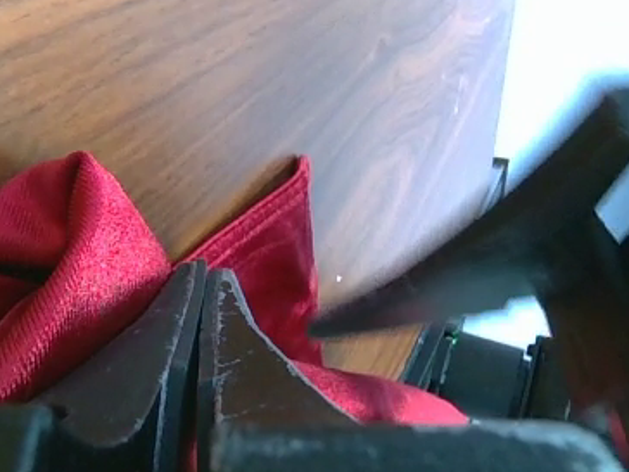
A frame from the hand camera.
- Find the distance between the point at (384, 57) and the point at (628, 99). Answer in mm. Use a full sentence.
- The point at (384, 57) and the point at (628, 99) sit about 140 mm from each other.
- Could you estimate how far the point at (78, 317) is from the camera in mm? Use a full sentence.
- As far as I can tell, the point at (78, 317) is 100 mm from the camera.
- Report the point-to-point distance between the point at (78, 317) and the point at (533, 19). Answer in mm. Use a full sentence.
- Taking depth into account, the point at (78, 317) and the point at (533, 19) are 665 mm apart.
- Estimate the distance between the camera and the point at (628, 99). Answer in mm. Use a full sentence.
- From the lens, the point at (628, 99) is about 156 mm away.
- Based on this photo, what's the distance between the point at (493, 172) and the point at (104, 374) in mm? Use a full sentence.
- distance from the point at (493, 172) to the point at (104, 374) is roughly 686 mm
